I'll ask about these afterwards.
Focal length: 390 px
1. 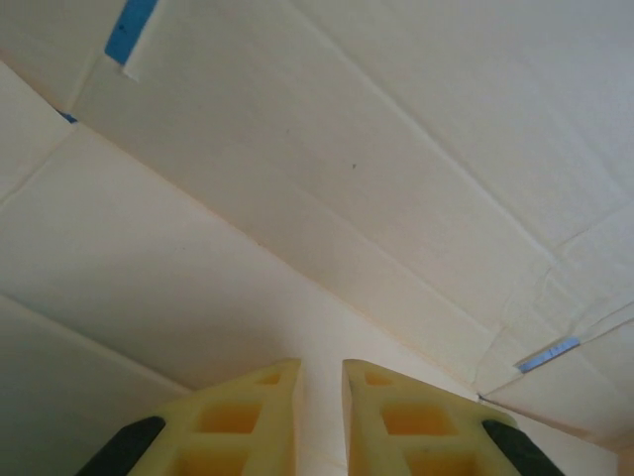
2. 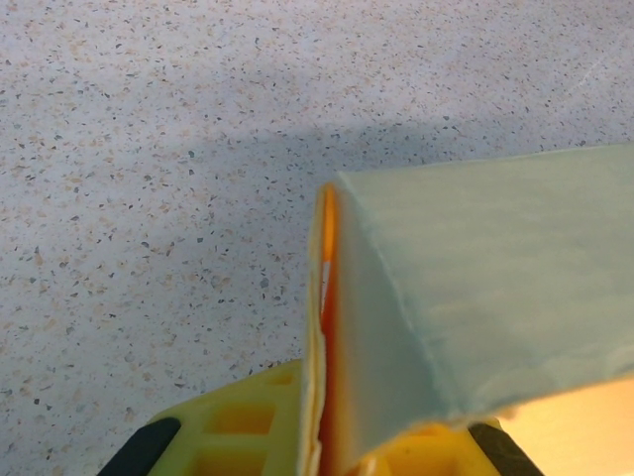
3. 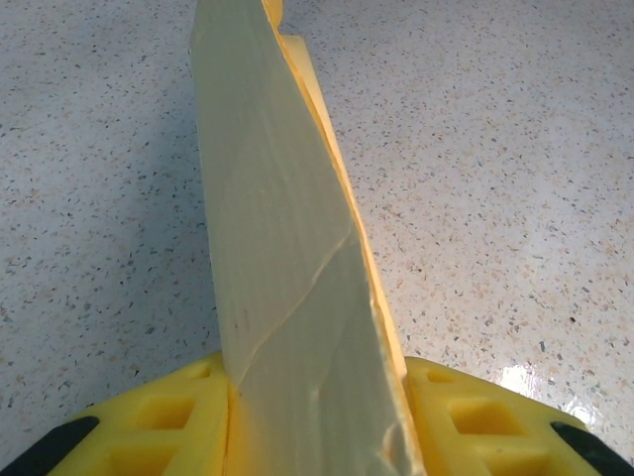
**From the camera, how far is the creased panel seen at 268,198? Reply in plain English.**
It's roughly 81mm from the lens.

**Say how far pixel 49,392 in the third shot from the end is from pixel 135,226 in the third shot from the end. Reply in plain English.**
Roughly 37mm.

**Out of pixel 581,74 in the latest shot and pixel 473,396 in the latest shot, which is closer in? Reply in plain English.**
Pixel 473,396 in the latest shot is closest.

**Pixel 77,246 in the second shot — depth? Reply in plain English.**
Pixel 77,246 in the second shot sits about 180mm away.

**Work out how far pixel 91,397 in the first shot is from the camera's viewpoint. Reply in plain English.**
75mm.

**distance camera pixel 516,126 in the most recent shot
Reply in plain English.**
286mm from the camera.

